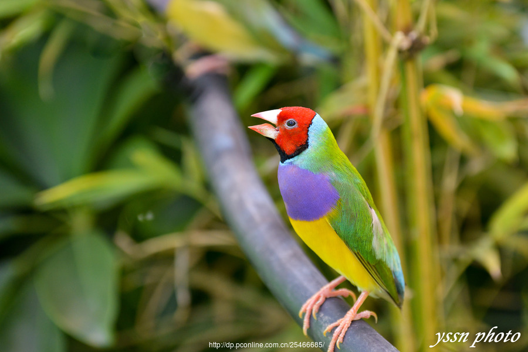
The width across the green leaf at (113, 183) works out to 1.9 centimeters.
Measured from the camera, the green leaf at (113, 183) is 43.9 centimeters away.
